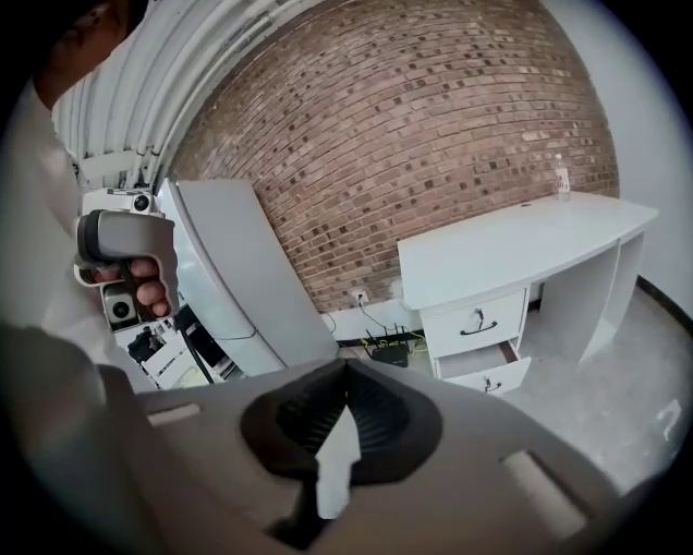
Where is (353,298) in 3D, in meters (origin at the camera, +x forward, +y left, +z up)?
(1.246, -0.054, -0.158)

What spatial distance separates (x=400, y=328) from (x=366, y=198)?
94.1 cm

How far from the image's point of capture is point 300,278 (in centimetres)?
130.4

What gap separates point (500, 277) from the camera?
0.299 meters

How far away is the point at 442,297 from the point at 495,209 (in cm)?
83.5

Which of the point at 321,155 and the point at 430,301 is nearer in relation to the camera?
the point at 430,301

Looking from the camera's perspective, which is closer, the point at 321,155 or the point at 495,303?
the point at 495,303

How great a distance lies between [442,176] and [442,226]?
279 millimetres

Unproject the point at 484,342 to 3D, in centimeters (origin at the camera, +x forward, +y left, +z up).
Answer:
(43.5, -46.2, -22.0)

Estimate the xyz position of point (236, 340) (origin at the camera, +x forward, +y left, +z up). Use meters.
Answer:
(0.818, 0.632, -0.365)

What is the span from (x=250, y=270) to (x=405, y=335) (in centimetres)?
115.5

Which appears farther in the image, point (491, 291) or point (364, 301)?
point (364, 301)

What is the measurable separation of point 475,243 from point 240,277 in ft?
3.493

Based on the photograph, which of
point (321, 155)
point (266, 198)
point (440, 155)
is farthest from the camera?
point (266, 198)

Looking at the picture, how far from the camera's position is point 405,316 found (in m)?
1.148

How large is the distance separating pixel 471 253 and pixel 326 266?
912mm

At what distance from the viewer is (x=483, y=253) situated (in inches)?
16.61

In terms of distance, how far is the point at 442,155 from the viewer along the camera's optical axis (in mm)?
675

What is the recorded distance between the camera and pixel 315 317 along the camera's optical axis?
4.155 ft

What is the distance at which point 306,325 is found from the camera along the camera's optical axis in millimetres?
1152

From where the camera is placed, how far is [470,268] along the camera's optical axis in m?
0.390

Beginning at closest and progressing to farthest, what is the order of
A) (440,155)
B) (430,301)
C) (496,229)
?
(430,301) → (496,229) → (440,155)

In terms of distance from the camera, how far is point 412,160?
2.414ft
